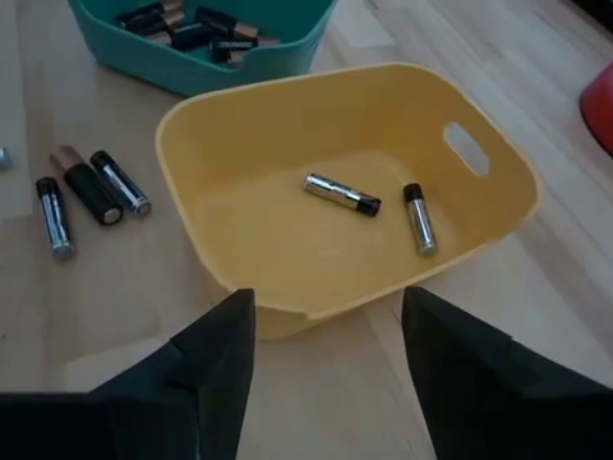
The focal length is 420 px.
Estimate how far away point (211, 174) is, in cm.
21.0
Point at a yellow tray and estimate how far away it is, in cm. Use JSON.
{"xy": [348, 125], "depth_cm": 23.1}
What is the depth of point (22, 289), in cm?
18.1
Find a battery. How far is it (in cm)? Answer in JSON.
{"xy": [319, 185], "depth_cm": 22.6}
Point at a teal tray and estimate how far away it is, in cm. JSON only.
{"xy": [291, 19], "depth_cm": 28.0}
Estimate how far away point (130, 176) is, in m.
0.224
